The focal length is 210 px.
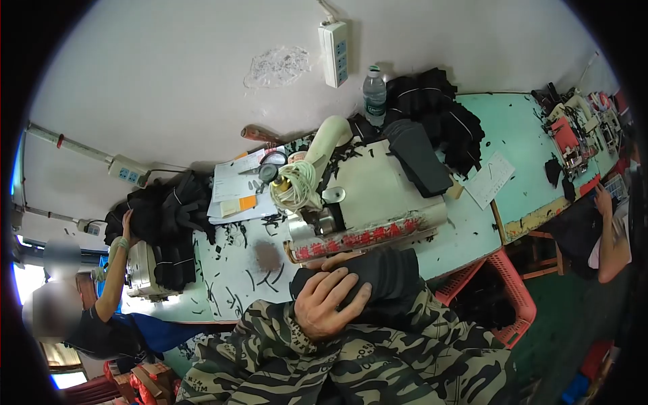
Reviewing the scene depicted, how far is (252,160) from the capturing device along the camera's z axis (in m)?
0.657

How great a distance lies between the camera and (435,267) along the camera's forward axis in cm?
50.8

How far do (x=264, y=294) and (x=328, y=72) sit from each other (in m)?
0.629

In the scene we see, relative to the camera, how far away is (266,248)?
0.610 m

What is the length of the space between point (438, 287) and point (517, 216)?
0.844m

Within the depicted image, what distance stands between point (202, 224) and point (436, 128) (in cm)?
79.4

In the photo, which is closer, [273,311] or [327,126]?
[273,311]

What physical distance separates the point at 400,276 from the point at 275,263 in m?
0.412

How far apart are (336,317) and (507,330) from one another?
4.837 ft

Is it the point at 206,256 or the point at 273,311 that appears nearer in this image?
the point at 273,311

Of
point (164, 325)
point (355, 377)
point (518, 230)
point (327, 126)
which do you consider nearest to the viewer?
point (355, 377)

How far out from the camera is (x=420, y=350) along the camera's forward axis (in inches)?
9.79

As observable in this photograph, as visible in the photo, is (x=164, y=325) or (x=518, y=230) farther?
(x=164, y=325)

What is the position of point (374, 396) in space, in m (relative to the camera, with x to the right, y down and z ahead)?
(0.045, 0.179, 0.148)

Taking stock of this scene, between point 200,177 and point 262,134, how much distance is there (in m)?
0.261

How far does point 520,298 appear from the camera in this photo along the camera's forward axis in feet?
2.668

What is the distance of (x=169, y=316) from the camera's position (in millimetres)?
642

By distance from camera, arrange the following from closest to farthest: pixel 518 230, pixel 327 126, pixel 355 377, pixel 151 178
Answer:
pixel 355 377
pixel 327 126
pixel 518 230
pixel 151 178

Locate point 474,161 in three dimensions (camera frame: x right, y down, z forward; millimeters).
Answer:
(437, -173, 495)

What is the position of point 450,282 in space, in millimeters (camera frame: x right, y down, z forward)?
(727, 383, 1058)

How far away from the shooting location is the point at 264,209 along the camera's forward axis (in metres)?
0.625

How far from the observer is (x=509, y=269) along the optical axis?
0.830 m

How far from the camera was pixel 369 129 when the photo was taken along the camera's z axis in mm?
582
